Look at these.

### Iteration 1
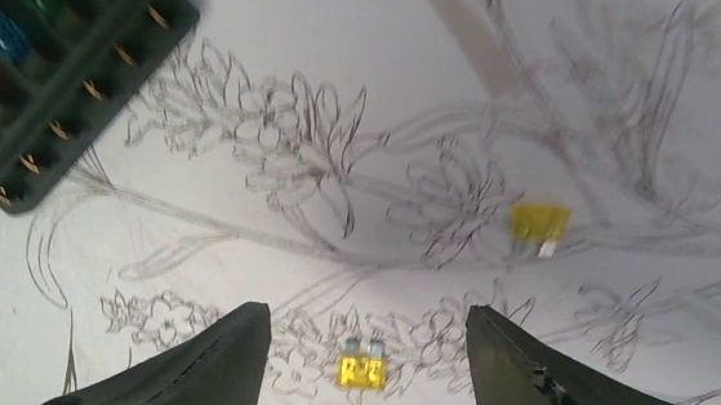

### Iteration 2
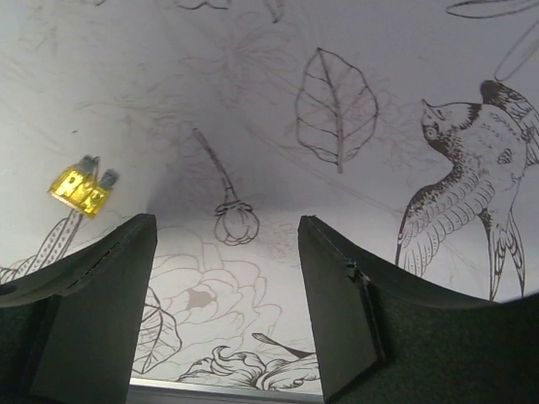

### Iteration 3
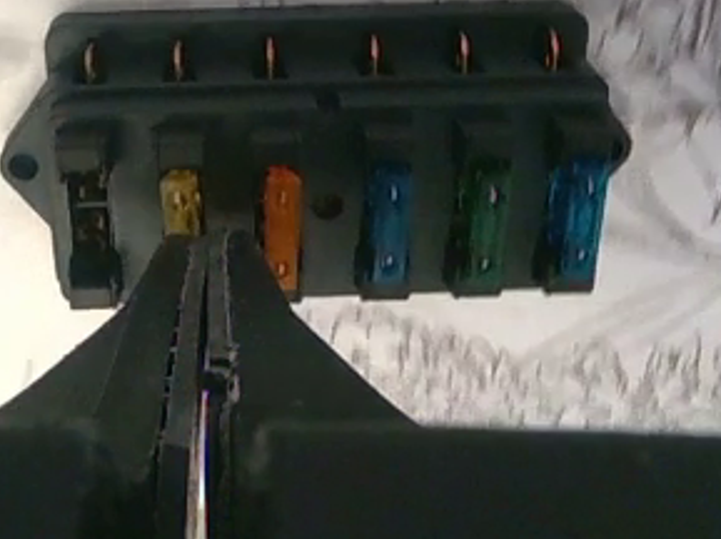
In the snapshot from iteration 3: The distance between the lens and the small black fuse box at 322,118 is 0.15 metres.
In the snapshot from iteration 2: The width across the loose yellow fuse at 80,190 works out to 0.02 metres.
